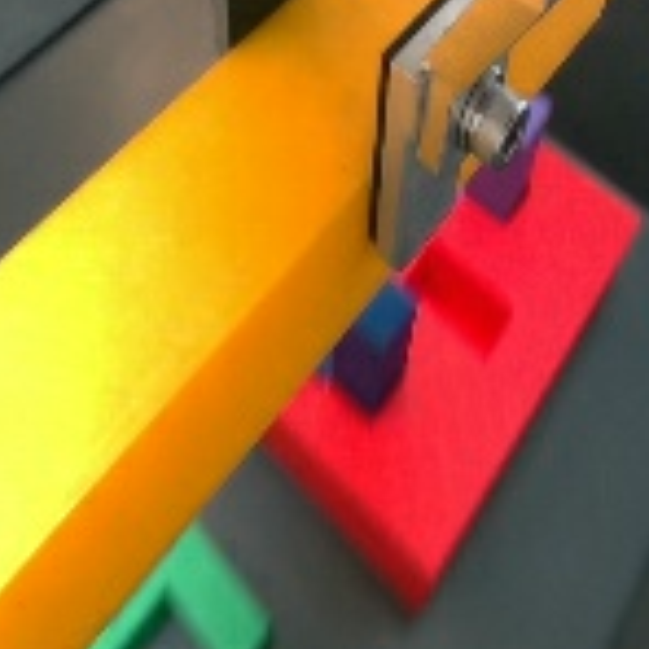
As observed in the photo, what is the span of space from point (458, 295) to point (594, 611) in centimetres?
16.0

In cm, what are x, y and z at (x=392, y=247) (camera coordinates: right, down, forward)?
(1.4, -1.2, 14.2)

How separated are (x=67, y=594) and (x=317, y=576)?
0.969ft

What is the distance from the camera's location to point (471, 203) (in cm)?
44.5

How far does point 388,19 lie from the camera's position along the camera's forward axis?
0.17m

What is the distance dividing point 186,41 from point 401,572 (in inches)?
14.94

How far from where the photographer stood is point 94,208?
13.9 cm

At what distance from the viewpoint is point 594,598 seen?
0.40 m

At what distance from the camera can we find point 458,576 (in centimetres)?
40.6

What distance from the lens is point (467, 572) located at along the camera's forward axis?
40.7cm

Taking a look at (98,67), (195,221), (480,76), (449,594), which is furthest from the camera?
(98,67)

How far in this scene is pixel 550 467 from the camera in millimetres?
435

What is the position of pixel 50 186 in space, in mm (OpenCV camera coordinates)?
(-209, -79, 510)

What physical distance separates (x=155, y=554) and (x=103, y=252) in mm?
47

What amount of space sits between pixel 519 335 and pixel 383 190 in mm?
290

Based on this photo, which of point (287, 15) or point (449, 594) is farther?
point (449, 594)

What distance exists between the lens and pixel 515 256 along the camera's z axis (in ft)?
1.41

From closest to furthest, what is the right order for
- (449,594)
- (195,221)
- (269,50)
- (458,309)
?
(195,221) → (269,50) → (449,594) → (458,309)

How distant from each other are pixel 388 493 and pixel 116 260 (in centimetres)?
25.6

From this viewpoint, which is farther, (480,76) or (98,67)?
(98,67)

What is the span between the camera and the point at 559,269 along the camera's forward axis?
426 mm

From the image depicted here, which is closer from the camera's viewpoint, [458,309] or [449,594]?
[449,594]

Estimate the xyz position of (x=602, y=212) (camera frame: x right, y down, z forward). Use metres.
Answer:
(0.179, -0.054, 0.444)
